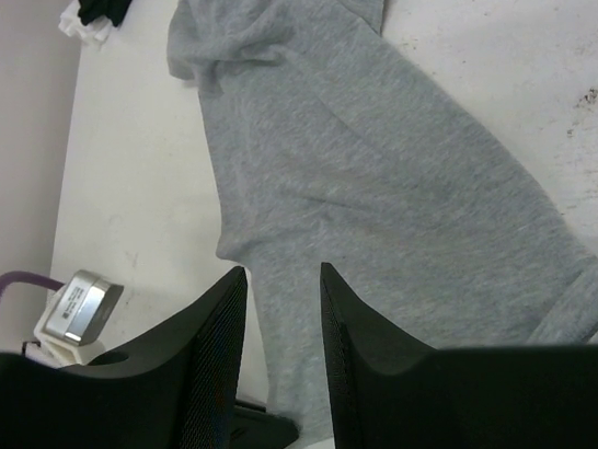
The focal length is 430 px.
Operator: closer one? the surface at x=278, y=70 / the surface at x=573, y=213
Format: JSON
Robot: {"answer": "surface at x=573, y=213"}
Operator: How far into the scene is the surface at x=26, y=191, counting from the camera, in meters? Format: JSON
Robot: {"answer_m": 0.718}
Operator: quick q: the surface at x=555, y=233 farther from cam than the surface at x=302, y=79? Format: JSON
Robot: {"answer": false}
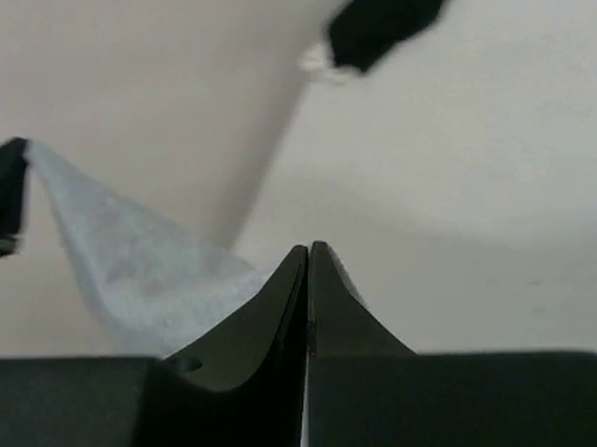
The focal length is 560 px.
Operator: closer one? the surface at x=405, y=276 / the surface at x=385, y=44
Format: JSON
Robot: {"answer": "surface at x=405, y=276"}
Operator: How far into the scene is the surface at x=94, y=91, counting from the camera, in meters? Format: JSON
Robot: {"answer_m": 0.839}
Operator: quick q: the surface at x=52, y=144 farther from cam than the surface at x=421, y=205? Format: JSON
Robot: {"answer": true}
